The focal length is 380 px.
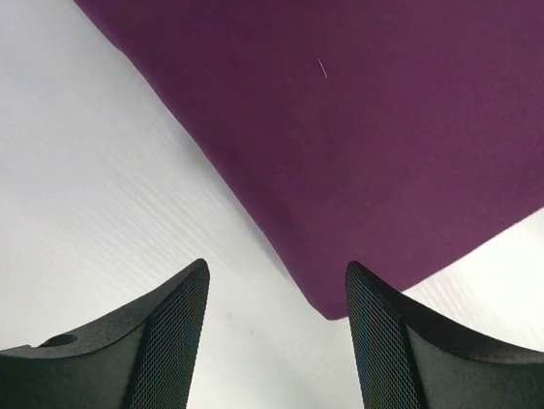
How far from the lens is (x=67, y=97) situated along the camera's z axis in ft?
0.67

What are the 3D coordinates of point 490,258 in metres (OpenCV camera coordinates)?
(0.160, 0.039, 0.270)

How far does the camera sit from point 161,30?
16.0cm

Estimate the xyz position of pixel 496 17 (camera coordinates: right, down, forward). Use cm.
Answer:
(9.2, -7.7, 15.5)

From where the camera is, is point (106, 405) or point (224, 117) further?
point (224, 117)

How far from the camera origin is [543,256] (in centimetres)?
27.3

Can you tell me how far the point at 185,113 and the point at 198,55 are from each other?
2.6 centimetres

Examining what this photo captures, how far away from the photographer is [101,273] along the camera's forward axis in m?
0.25

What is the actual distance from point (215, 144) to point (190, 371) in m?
0.10

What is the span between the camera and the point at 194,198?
0.23 meters

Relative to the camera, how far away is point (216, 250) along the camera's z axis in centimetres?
25.0

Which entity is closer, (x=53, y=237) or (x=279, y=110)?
(x=279, y=110)

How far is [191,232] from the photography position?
24.3 centimetres

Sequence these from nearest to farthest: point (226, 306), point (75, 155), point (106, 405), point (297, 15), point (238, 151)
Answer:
point (106, 405) → point (297, 15) → point (238, 151) → point (75, 155) → point (226, 306)

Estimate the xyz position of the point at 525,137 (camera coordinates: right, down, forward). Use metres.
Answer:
(0.120, -0.032, 0.176)

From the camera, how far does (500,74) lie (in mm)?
164

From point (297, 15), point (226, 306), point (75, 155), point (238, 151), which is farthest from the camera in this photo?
point (226, 306)

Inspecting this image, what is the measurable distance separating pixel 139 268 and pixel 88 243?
1.40 inches

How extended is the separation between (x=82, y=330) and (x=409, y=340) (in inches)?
2.78

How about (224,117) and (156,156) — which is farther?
(156,156)

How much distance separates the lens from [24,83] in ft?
0.65

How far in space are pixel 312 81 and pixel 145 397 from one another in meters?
0.13

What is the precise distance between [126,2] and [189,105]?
47mm
